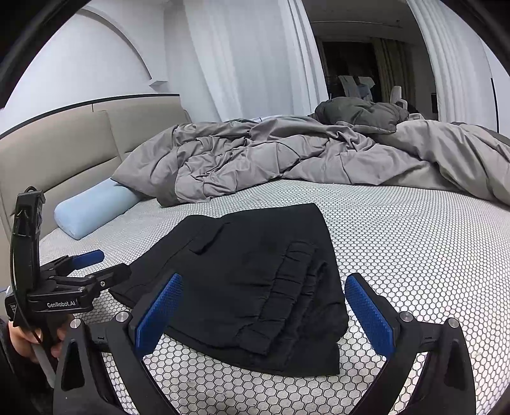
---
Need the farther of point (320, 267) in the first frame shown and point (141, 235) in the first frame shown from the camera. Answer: point (141, 235) in the first frame shown
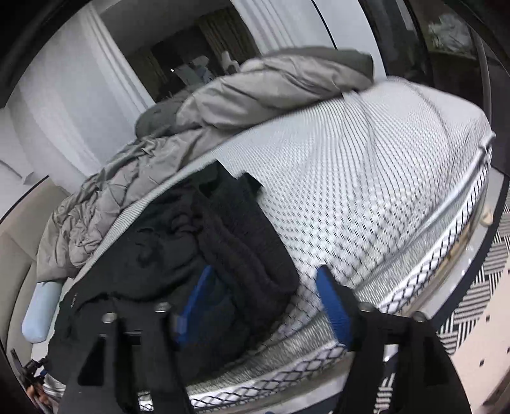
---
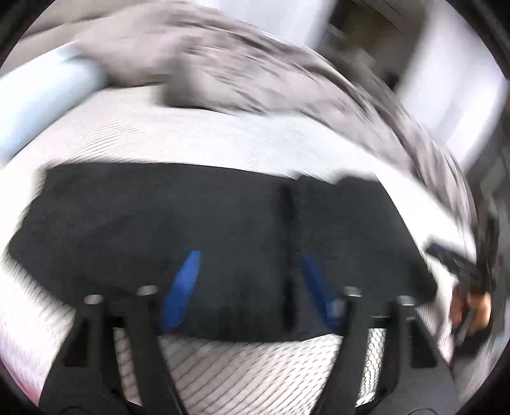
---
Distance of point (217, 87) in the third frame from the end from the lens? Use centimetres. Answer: 169.2 cm
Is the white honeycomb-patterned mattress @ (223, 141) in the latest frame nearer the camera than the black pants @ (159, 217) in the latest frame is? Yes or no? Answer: no
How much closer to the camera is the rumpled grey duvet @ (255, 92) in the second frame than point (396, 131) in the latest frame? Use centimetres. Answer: 17.2 cm
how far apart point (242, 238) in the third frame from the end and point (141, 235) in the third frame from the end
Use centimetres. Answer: 35.3 cm
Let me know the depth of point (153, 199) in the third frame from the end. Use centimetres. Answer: 83.6 cm
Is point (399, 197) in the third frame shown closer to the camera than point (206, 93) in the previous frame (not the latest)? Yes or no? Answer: yes
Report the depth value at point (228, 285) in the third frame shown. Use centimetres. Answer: 16.3 cm
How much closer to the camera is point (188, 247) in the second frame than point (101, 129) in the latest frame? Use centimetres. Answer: 6.2 cm
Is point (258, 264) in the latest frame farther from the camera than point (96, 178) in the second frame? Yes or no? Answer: no
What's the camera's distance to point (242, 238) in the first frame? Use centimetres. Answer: 32.8 cm
